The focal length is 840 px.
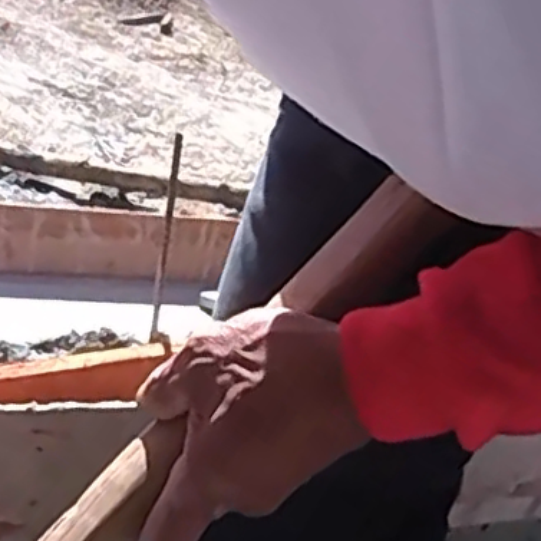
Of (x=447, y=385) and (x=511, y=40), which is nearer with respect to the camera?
(x=511, y=40)

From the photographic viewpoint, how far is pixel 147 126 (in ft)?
7.958

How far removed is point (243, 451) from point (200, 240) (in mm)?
571

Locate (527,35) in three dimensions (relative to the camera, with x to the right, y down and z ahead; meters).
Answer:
(0.054, -0.050, 0.191)

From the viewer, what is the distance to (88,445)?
51.3 centimetres

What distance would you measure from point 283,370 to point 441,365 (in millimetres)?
58

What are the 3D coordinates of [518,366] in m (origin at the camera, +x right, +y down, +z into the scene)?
(0.085, 0.034, 0.303)

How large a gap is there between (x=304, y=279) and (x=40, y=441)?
0.218m

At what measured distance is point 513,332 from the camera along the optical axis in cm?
30.2

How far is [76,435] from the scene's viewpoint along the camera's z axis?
50.4 cm

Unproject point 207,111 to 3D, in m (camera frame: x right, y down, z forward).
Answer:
(-0.207, -0.502, 2.684)

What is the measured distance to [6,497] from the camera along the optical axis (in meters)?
0.505

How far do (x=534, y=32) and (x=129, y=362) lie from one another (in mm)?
441

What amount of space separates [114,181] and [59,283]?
45.57 inches

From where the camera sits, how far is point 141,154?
7.361ft

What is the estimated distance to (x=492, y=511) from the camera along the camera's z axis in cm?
71.9

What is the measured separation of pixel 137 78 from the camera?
9.169ft

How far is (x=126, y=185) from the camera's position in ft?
6.362

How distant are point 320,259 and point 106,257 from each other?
49.8cm
